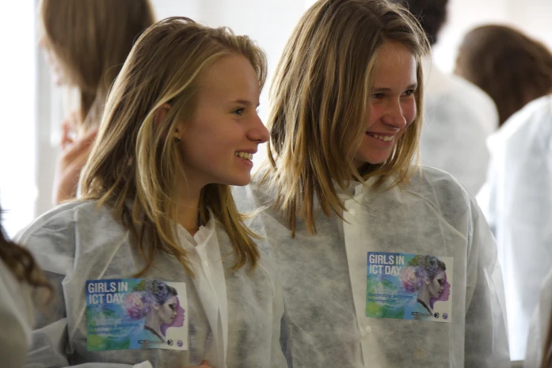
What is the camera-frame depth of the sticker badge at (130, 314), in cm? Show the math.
Opposite edges: (85, 314), (187, 314)
Actual span across the view ≈ 14.9 cm
Apparent span = 187 − 85 = 102 px
Focal length ≈ 1930 px
Depth = focal length × actual span ÷ apparent span = 1930 × 14.9 ÷ 102 = 281.9 cm
